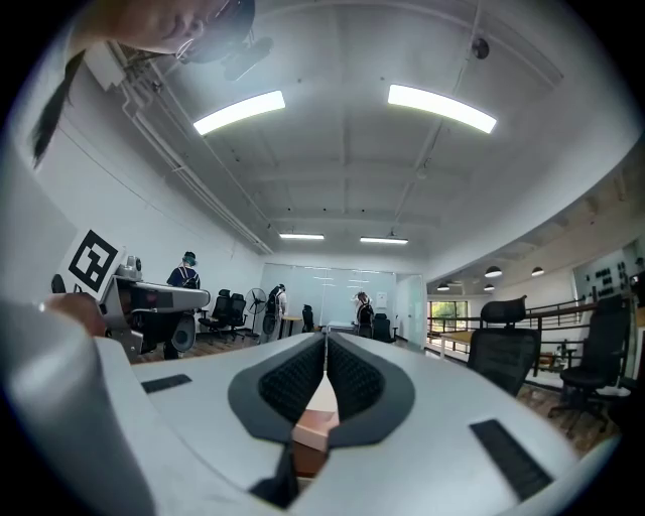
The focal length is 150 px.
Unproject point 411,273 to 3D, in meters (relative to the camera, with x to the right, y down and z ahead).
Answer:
(2.706, 0.504, 4.450)

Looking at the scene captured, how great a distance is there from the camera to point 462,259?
2.75 meters

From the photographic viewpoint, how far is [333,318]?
427.1 centimetres

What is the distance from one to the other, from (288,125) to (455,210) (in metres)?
4.05

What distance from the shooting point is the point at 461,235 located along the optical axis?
2.80 m

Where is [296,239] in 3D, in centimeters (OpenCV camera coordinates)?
(-104.6, -65.0, 527.5)

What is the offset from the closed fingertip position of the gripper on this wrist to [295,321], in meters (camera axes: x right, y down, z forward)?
(-0.883, 1.814, 4.066)

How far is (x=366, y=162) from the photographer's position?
2648 millimetres

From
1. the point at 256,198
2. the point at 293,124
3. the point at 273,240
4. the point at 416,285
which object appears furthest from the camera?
the point at 273,240

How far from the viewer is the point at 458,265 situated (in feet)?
9.48

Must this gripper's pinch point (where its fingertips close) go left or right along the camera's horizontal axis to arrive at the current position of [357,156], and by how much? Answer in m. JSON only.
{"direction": "right", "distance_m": 0.589}

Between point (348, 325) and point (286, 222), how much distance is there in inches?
140.25

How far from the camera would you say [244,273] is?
4323 mm

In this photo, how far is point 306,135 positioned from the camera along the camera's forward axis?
221.3 centimetres

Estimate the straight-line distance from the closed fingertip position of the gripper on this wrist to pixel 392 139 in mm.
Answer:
3063

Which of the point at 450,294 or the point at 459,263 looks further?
the point at 450,294

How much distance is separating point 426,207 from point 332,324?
3.87m

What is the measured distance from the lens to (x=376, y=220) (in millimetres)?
3939

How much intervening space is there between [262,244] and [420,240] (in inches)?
203.43

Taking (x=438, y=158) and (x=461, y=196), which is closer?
(x=438, y=158)

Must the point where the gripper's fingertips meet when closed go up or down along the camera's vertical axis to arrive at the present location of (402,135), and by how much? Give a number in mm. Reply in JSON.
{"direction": "up", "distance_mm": 2085}

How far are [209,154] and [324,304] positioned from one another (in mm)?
4747

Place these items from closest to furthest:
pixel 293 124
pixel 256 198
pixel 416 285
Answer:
1. pixel 293 124
2. pixel 256 198
3. pixel 416 285

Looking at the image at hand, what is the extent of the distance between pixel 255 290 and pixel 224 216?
2.54 metres

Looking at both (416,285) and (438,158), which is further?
(416,285)

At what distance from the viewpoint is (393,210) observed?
3.81 meters

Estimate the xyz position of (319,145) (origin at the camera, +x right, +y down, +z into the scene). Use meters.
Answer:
(-0.118, -2.036, 2.392)
